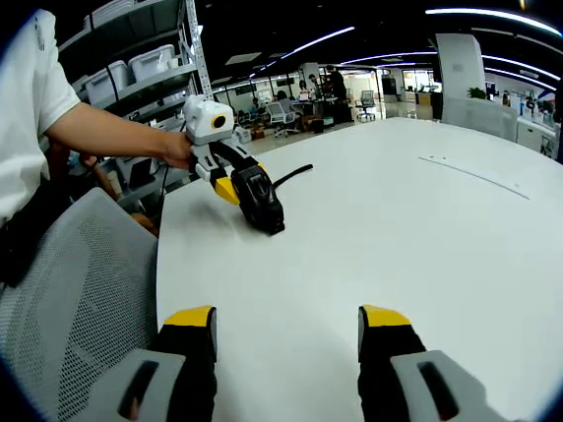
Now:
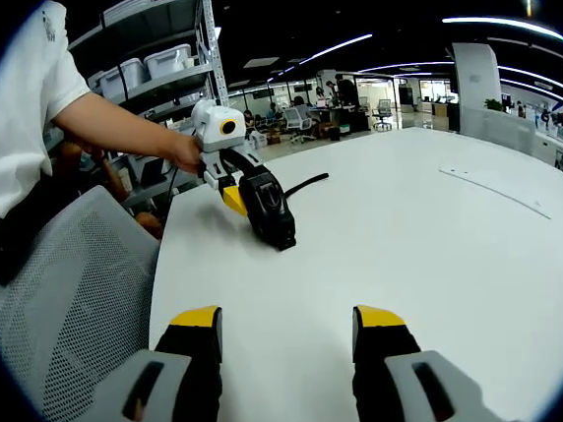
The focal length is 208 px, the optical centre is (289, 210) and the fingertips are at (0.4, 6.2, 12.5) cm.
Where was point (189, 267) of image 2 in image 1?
[188, 260]
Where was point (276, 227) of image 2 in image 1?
[266, 215]
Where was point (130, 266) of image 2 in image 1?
[132, 263]
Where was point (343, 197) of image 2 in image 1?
[330, 187]
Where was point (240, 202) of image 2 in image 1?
[232, 192]
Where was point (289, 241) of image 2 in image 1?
[278, 226]
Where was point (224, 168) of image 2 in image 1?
[215, 161]
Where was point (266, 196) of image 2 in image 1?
[256, 186]
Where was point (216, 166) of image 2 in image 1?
[207, 159]
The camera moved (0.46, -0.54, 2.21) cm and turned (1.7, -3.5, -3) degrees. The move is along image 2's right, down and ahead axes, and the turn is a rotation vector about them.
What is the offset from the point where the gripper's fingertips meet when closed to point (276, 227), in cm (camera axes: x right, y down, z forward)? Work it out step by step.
In image 1: (266, 215)
Lens distortion: small
Without the rotation = (266, 215) rotated by (-1.7, 3.5, 3) degrees = (278, 220)
Disparity in y = 220 - 227 = -7 px, too small to triangulate
Depth ≈ 24.9 cm
Right of the camera = (x - centre x) · depth / focal length = (276 - 289) · 24.9 / 208 = -1.6 cm
Down from the camera = (y - centre y) · depth / focal length = (227 - 210) · 24.9 / 208 = 2.0 cm
From the fingertips = (right, down, depth) - fingertips = (-1.6, 2.0, 24.9) - (0.4, 6.2, 12.5) = (-2.0, -4.2, 12.4) cm
Between the fingers? no
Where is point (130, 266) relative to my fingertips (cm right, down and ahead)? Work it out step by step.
In image 1: (132, 263)
Lens distortion: noticeable, but triangulation still works here
Without the rotation = (132, 263) rotated by (-1.7, 3.5, 3) degrees = (147, 259)
Disparity in x = 147 - 130 = 17 px
Pixels from centre = 147 - 289 = -142 px
Depth = (focal length · move right - pixels from centre · move ahead) / disparity = (208 · 0.46 - (-142) · 2.21) / 17 = (95.68 - (-313.82)) / 17 = 409.5 / 17 = 24.1 cm
Right of the camera ≈ -24.4 cm
Down from the camera ≈ 8.5 cm
From the fingertips = (right, down, depth) - fingertips = (-24.4, 8.5, 24.1) - (0.4, 6.2, 12.5) = (-24.8, 2.3, 11.6) cm
Between the fingers? no
